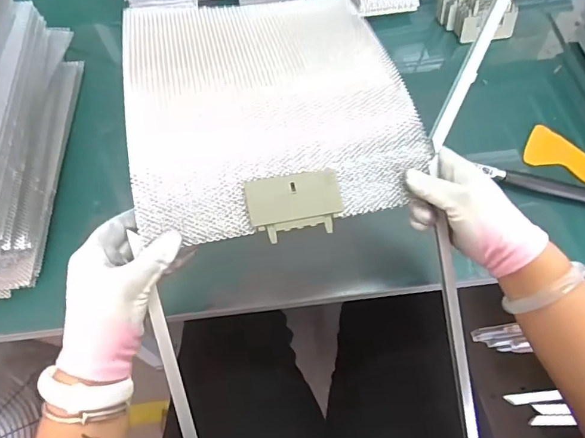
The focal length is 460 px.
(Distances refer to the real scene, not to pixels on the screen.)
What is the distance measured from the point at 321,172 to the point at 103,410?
0.27 meters

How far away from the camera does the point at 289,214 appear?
1.337 ft

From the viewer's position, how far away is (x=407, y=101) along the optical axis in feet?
1.49

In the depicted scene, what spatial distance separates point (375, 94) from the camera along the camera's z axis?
466 millimetres

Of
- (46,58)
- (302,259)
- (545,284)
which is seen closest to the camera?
(545,284)

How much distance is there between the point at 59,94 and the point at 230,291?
1.279 feet

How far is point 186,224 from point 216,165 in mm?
60

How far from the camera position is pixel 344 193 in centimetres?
42.4

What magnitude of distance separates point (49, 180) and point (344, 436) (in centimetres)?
52.9

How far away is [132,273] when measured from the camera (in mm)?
373

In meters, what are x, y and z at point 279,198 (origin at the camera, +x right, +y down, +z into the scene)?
(-0.012, -0.018, 0.407)

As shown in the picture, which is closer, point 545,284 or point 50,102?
point 545,284

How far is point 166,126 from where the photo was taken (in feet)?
1.41

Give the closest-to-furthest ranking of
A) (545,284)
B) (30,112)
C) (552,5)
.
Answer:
1. (545,284)
2. (30,112)
3. (552,5)

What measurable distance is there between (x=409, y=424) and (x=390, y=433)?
3.0 centimetres

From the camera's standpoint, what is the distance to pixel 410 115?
1.469 ft

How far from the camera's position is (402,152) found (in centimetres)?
43.8

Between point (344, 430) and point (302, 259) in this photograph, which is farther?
point (302, 259)

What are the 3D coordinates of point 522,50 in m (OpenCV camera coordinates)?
(0.702, -0.514, 1.377)

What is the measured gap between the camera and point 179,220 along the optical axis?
0.40 meters

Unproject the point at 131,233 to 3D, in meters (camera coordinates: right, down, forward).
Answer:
(-0.136, 0.012, 0.386)

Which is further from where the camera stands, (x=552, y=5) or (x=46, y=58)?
(x=552, y=5)

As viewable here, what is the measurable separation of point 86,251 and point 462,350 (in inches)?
14.47
